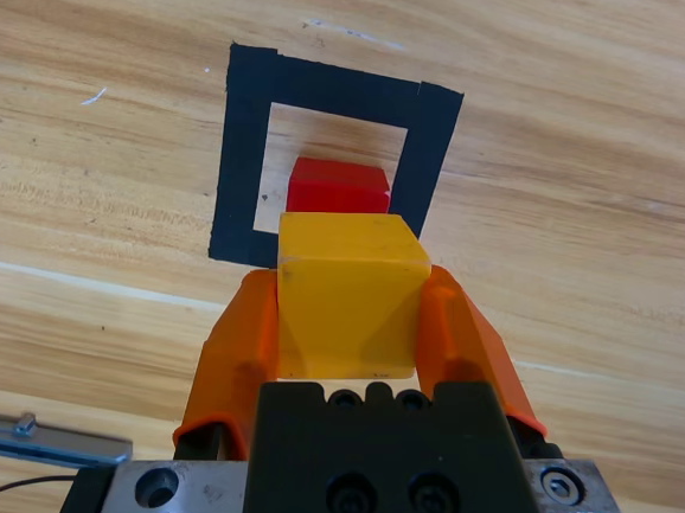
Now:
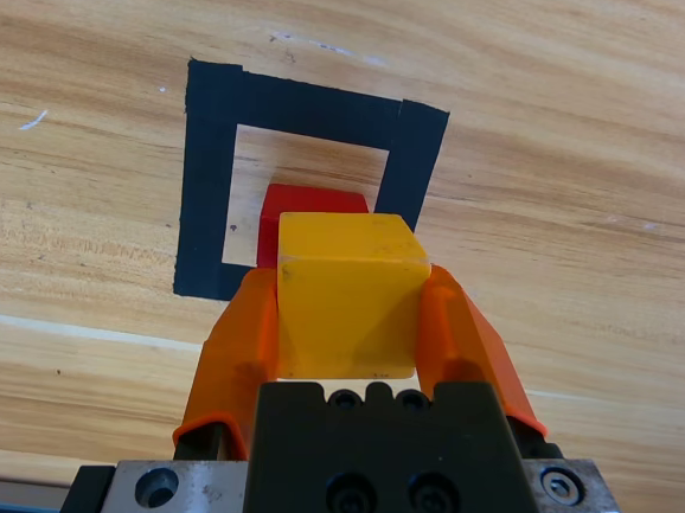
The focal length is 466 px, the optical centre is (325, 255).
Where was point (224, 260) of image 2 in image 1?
[255, 227]
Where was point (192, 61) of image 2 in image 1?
[233, 44]
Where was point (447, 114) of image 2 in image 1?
[461, 95]
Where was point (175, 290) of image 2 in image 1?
[210, 255]
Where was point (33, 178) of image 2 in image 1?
[91, 148]
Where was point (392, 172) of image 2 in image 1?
[410, 149]
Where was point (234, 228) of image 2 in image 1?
[265, 197]
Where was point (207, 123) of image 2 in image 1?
[245, 101]
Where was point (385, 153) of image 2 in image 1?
[404, 131]
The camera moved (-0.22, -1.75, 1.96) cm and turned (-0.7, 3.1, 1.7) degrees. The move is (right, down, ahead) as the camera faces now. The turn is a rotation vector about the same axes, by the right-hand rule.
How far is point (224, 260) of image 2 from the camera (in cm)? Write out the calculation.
Same point in image 1: (255, 227)
Lens distortion: small
Corrected for the turn = (255, 227) rotated by (0.7, -3.1, -1.7) degrees = (228, 223)
Disparity in y = 223 − 260 = -37 px
Pixels from centre = 223 − 255 = -32 px
Depth = (focal length × move down − pixels from centre × move ahead) ÷ disparity = (466 × (-1.75) − (-32) × 1.96) ÷ (-37) = (-815.5 − (-62.72)) ÷ (-37) = -752.78 ÷ (-37) = 20.3 cm
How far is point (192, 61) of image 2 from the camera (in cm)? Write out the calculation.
Same point in image 1: (233, 44)
Lens distortion: small
Corrected for the turn = (233, 44) rotated by (0.7, -3.1, -1.7) degrees = (199, 38)
Disparity in y = 38 − 61 = -23 px
Pixels from centre = 38 − 255 = -217 px
Depth = (focal length × move down − pixels from centre × move ahead) ÷ disparity = (466 × (-1.75) − (-217) × 1.96) ÷ (-23) = (-815.5 − (-425.32)) ÷ (-23) = -390.18 ÷ (-23) = 17.0 cm
